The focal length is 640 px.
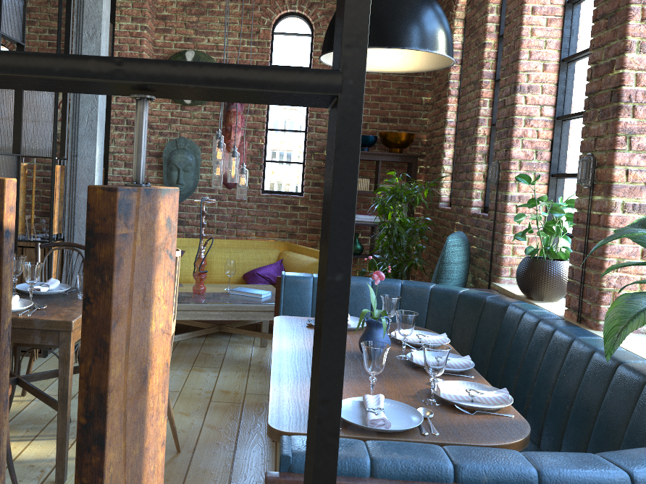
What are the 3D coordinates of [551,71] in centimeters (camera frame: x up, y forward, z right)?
(102, 390, 136)

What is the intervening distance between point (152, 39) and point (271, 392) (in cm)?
467

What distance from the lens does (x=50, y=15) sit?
19.3 ft

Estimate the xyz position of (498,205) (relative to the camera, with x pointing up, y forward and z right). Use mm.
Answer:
(233, 4084, 1092)

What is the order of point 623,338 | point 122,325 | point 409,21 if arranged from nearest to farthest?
point 122,325, point 623,338, point 409,21

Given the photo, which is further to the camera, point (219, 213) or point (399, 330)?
point (219, 213)

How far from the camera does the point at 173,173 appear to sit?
19.7 ft

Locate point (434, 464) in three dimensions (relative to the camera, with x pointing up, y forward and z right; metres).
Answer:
(-0.45, 1.34, 0.23)

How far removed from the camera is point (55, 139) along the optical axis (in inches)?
169

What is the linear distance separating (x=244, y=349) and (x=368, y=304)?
171cm

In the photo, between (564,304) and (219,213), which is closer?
(564,304)

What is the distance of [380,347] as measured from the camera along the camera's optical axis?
218cm

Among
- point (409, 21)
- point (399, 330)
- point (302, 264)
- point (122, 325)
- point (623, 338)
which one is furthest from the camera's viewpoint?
point (302, 264)

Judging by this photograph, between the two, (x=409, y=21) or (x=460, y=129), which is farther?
(x=460, y=129)

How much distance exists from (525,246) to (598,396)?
1.75m

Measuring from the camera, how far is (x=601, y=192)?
2.82 metres

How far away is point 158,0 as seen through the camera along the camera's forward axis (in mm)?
5926

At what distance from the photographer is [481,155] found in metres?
4.66

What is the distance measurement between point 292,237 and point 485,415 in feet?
13.9

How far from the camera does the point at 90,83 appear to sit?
264 millimetres

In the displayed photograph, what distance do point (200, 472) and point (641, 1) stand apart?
109 inches

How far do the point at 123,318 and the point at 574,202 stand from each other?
11.2 feet

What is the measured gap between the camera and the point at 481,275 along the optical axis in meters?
4.33
